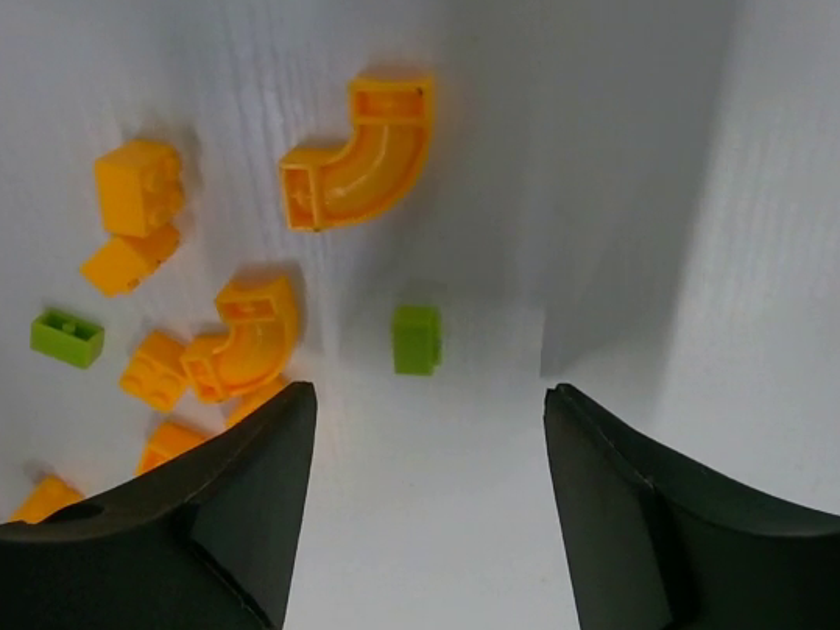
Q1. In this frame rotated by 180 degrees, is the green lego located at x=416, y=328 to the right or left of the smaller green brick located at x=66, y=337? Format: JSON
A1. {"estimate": "left"}

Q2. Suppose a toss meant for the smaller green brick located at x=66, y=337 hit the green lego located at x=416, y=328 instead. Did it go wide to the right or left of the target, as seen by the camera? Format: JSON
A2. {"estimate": "right"}

